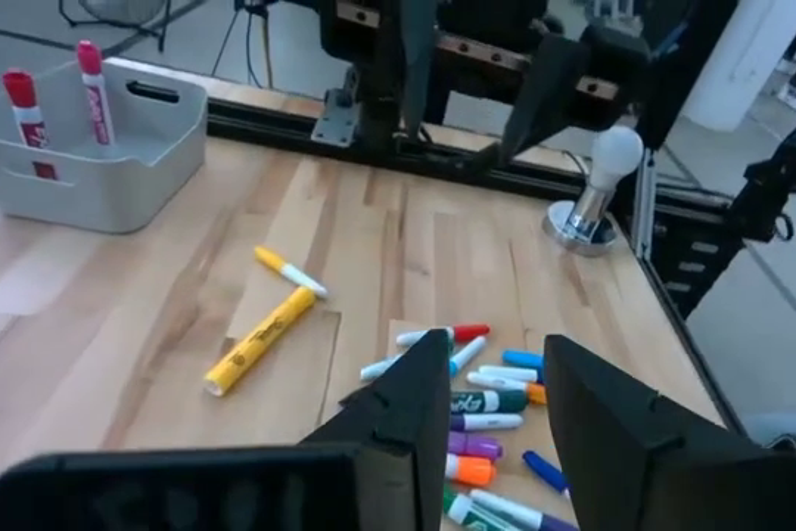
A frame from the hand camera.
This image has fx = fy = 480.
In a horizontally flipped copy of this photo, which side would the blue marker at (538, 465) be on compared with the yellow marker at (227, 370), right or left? Left
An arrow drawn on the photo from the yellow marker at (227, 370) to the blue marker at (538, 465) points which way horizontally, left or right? Right
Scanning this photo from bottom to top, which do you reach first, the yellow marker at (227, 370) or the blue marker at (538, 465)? The blue marker
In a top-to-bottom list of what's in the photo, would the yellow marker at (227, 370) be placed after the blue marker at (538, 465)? No
